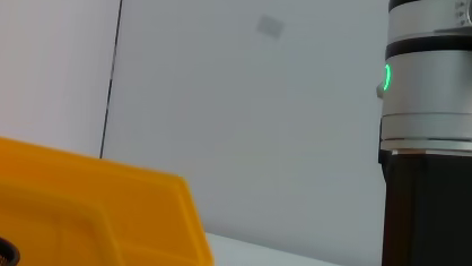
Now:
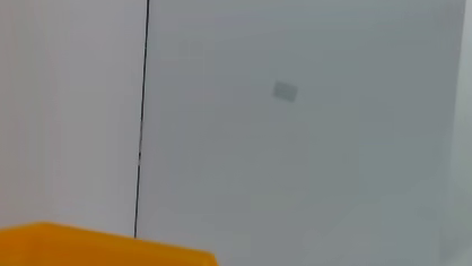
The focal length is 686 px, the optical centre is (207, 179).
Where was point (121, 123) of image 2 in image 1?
[93, 45]
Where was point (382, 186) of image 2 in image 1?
[360, 134]
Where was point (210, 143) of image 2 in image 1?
[186, 75]
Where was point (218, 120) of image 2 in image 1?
[196, 52]
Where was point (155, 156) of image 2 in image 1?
[127, 85]
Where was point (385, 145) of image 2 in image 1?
[368, 92]
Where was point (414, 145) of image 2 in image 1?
hidden
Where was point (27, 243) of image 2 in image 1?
out of view
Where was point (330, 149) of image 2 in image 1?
[310, 92]
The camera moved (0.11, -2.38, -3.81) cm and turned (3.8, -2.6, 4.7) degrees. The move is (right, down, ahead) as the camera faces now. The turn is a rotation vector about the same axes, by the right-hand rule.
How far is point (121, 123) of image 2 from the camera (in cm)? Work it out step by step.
In image 1: (93, 45)
Lens distortion: small
Without the rotation = (93, 45) rotated by (-3.8, 2.6, -4.7) degrees = (117, 101)
Disparity in y = 101 - 123 = -22 px
Pixels from centre = 101 - 179 = -78 px
Depth = (focal length * move down - pixels from centre * move ahead) / disparity = (686 * (-2.38) - (-78) * (-3.81)) / (-22) = (-1632.68 - 297.18) / (-22) = -1929.86 / (-22) = 87.7 cm
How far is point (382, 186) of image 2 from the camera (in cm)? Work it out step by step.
In image 1: (360, 134)
Lens distortion: small
Without the rotation = (360, 134) rotated by (-3.8, 2.6, -4.7) degrees = (390, 166)
Disparity in y = 166 - 186 = -20 px
Pixels from centre = 166 - 179 = -13 px
Depth = (focal length * move down - pixels from centre * move ahead) / disparity = (686 * (-2.38) - (-13) * (-3.81)) / (-20) = (-1632.68 - 49.53) / (-20) = -1682.21 / (-20) = 84.1 cm
